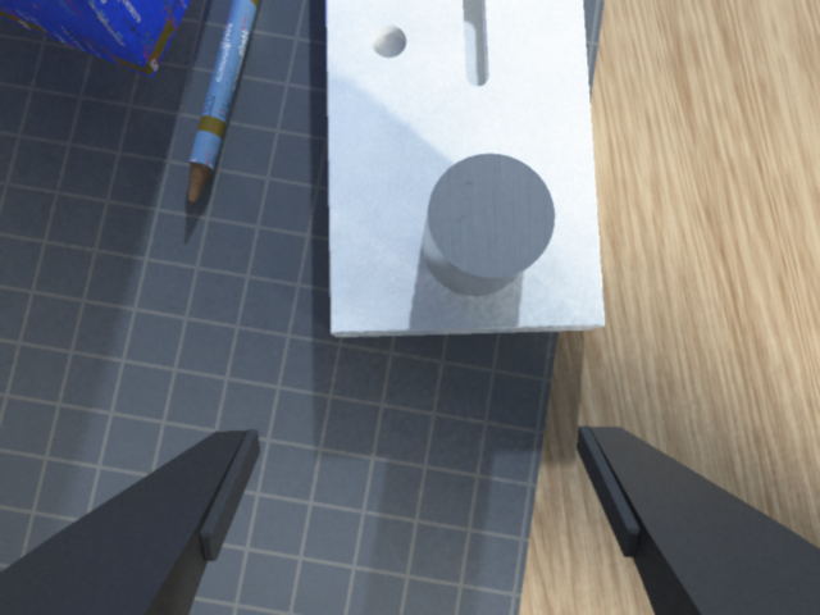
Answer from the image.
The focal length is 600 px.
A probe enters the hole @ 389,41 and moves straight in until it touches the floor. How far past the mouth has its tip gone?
0.6 centimeters
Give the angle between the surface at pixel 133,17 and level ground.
90°
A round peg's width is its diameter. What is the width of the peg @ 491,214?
3.5 centimeters
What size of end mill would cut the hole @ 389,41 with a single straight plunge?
1.2 centimeters
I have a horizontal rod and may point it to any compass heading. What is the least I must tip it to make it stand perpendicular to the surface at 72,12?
0°
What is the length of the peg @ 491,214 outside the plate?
3.7 centimeters
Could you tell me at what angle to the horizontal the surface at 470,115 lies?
0°
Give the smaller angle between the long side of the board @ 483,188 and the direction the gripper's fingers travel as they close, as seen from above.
89°
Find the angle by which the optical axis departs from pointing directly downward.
7°
